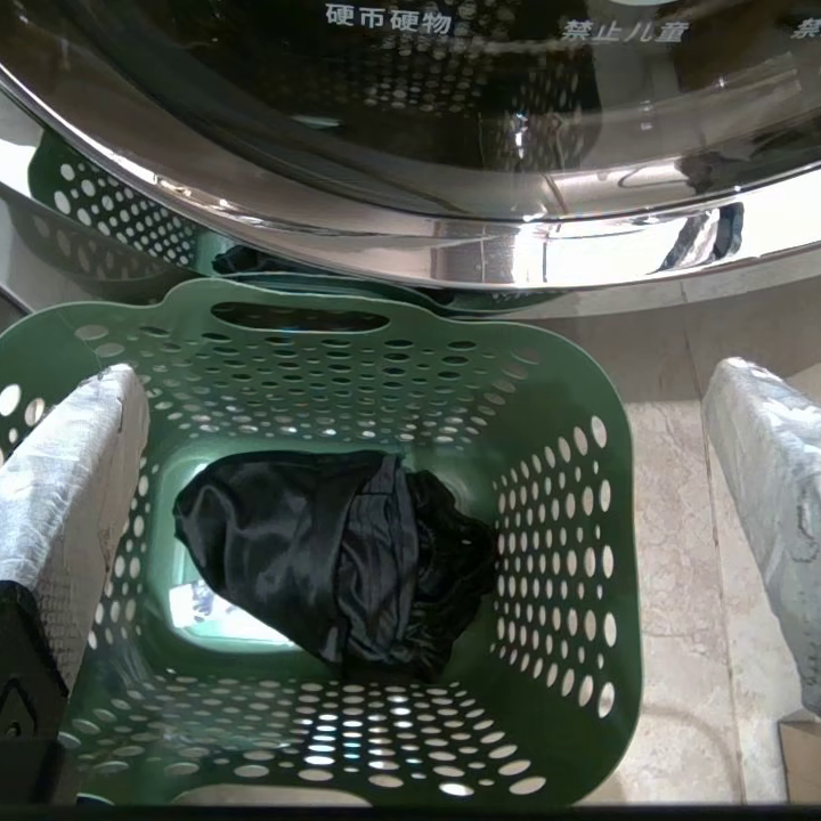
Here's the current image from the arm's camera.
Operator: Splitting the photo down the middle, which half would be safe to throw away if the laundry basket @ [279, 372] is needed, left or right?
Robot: Right
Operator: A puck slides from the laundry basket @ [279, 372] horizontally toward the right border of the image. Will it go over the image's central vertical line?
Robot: Yes
